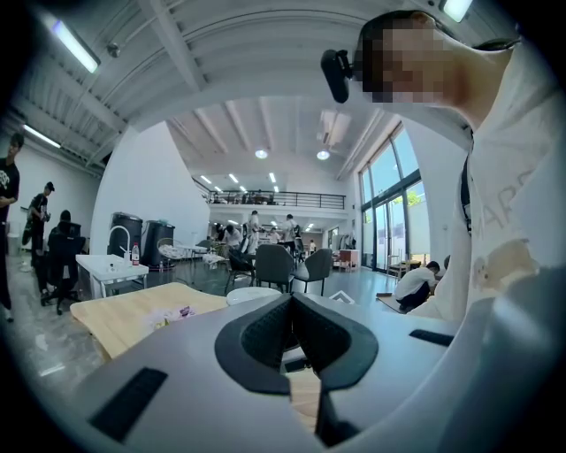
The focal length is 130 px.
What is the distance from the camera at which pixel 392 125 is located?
290.2cm

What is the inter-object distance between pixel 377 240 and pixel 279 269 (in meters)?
4.731

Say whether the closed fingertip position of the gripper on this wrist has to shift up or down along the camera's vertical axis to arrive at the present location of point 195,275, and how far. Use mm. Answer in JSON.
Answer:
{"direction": "down", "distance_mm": 1045}

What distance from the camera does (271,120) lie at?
478.2 centimetres

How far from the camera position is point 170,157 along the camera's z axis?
267.7cm

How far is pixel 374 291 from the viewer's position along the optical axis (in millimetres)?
2353

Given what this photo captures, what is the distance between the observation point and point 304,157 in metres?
6.671

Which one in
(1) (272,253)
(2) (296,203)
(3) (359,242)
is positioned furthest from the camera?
(2) (296,203)

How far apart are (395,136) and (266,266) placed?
5363 millimetres

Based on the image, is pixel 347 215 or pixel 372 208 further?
pixel 347 215

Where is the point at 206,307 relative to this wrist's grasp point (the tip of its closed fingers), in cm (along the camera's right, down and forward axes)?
(-48.5, 43.8, 55.5)

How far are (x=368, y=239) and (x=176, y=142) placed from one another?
10.809 meters

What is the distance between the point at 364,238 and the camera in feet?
17.800

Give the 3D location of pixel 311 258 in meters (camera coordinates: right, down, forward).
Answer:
(0.335, 0.412, 1.649)

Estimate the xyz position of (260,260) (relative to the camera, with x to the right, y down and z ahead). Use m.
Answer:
(-0.287, 0.395, 1.496)

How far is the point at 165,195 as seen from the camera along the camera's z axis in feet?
8.967

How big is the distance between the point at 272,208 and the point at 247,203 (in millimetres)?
1391

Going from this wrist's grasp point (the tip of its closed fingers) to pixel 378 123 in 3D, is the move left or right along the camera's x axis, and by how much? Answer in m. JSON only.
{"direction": "right", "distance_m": 3.133}

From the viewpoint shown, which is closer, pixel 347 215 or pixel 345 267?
pixel 345 267

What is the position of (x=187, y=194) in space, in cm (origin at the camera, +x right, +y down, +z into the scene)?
(-317.9, -104.3, 368.9)

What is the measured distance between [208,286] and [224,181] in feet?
21.842

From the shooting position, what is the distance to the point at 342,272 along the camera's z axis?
14.194ft

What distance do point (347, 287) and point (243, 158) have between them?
7.484 m

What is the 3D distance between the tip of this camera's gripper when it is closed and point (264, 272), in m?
1.485

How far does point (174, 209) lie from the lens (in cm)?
314.5

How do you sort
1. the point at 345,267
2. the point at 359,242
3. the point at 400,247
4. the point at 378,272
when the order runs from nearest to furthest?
the point at 400,247, the point at 378,272, the point at 345,267, the point at 359,242

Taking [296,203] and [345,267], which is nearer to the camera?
[345,267]
